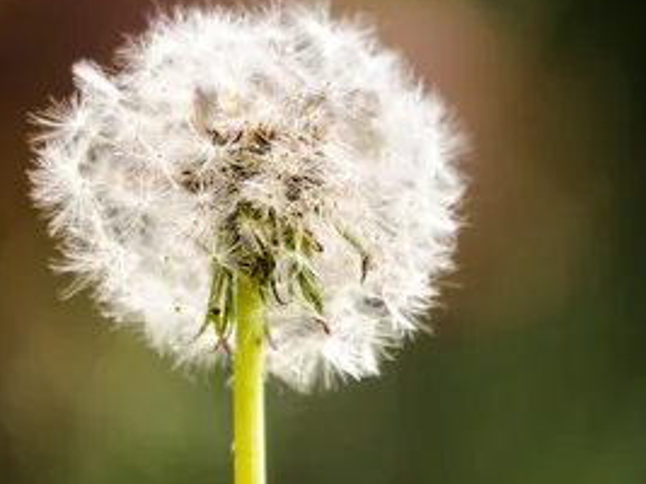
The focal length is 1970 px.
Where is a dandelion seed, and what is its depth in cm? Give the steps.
Location: (255, 189)
Endpoints: (37, 136), (453, 233)
Apparent size = sqrt((453 - 37)**2 + (233 - 136)**2) = 427 px
Real size ~ 4.3 cm
Distance from the camera = focal length * real size / apparent size = 1970 * 4.3 / 427 = 19.8 cm
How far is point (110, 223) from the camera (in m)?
0.205
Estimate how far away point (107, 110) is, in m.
0.202
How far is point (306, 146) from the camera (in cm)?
19.3
